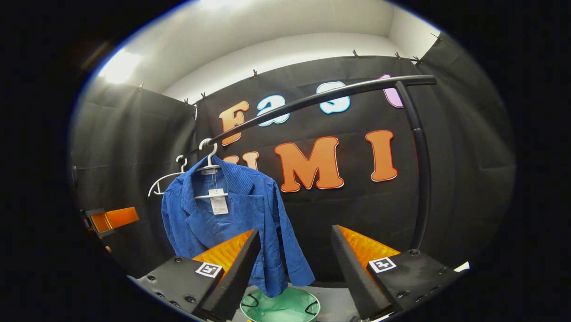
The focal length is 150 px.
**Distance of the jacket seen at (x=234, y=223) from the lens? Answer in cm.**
44.0 centimeters or so.

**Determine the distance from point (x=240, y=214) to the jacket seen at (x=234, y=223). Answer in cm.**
roughly 7.5 centimeters

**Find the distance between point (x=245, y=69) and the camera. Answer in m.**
Looks like 1.092 meters.

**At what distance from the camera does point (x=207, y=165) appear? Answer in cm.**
43.8 centimeters, roughly.

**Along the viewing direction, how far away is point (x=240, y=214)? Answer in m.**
It's about 0.404 meters away.

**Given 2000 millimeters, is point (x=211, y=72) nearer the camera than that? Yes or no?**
Yes.

